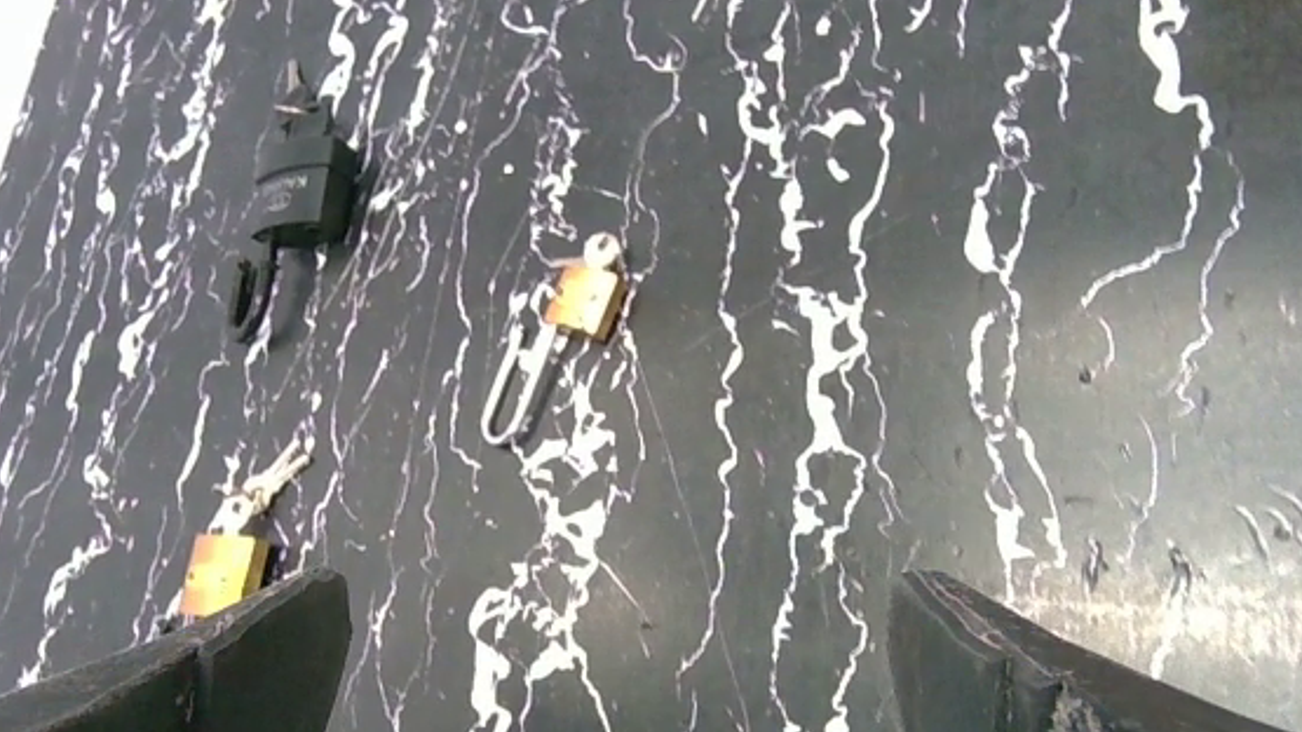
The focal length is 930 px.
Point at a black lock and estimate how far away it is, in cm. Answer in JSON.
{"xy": [306, 167], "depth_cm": 47.0}
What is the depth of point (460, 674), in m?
0.36
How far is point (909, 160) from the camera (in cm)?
32.6
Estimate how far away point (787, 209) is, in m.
0.35
